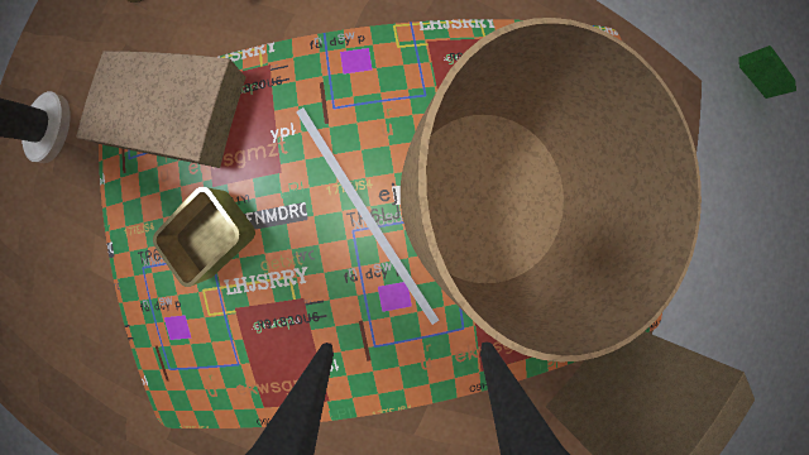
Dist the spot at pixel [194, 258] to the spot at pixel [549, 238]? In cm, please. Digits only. 35.7
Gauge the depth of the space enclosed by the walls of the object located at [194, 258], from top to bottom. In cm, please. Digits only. 4.1
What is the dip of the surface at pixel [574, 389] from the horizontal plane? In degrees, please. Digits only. 90
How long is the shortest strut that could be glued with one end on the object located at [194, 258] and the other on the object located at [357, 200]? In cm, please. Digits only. 9.2
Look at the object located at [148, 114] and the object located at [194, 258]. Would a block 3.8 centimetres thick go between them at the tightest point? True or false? false
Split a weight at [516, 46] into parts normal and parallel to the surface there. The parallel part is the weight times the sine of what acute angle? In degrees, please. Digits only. 90
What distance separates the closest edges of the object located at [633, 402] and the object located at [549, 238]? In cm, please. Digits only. 12.1
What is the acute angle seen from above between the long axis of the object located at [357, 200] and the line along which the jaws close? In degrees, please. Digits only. 58
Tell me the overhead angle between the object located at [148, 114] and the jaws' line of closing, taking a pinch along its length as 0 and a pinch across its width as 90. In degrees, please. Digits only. 13
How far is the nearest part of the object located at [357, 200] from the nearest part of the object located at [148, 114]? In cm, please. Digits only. 6.3
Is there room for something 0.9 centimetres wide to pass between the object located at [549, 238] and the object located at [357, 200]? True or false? true
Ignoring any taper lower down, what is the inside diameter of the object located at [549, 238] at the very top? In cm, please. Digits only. 18.6
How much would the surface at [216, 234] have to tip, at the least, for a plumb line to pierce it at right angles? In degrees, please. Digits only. 0
